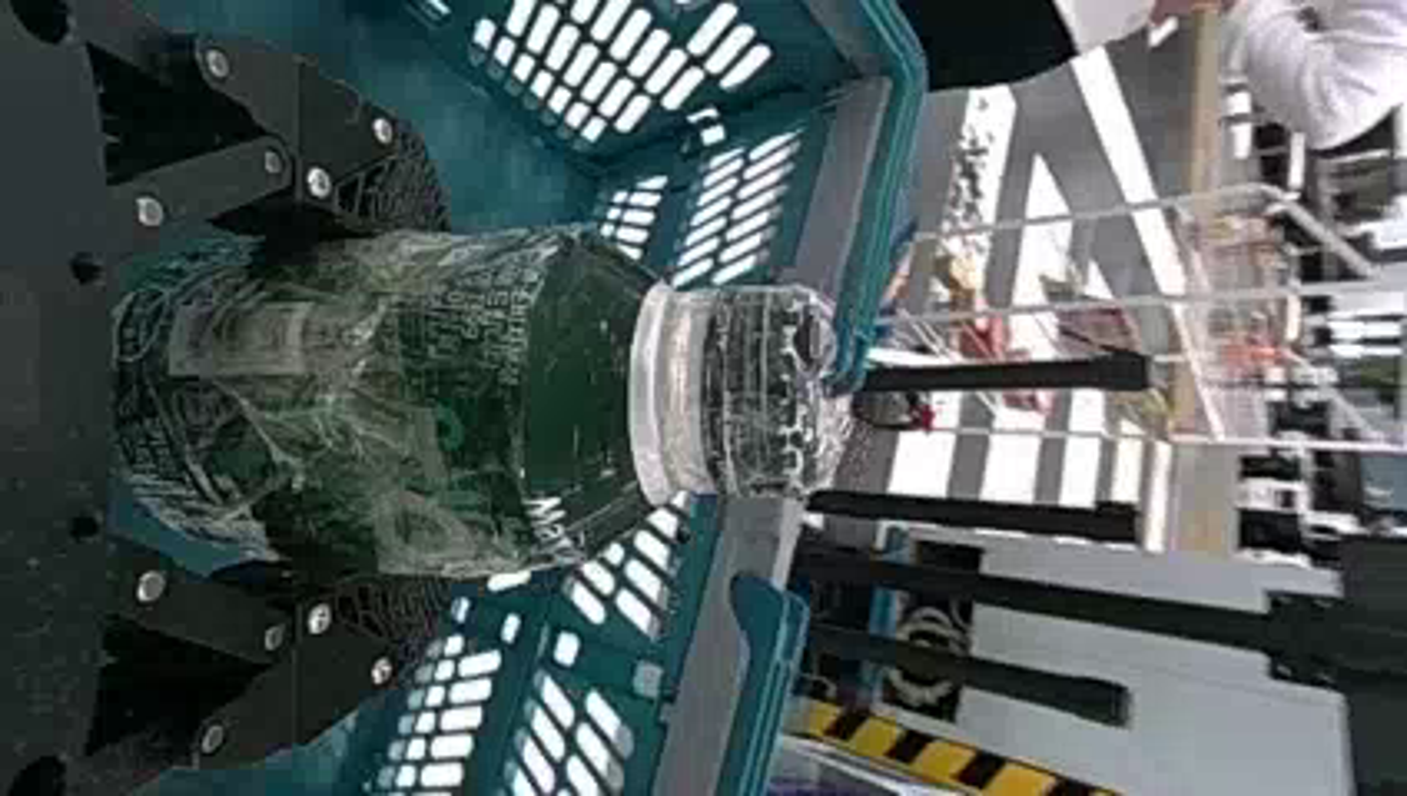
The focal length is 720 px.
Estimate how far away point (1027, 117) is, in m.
3.15
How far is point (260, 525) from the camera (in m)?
0.15
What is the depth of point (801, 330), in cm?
13.4
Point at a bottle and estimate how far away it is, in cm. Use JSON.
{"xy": [423, 406], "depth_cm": 12.6}
